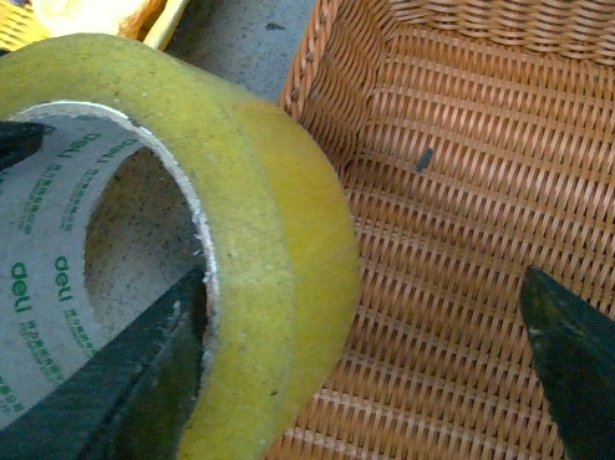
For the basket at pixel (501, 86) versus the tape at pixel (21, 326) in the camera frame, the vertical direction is up.
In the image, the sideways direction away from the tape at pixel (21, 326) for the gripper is right.
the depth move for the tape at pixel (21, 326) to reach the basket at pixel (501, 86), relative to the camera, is farther
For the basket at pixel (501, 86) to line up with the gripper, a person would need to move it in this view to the left.
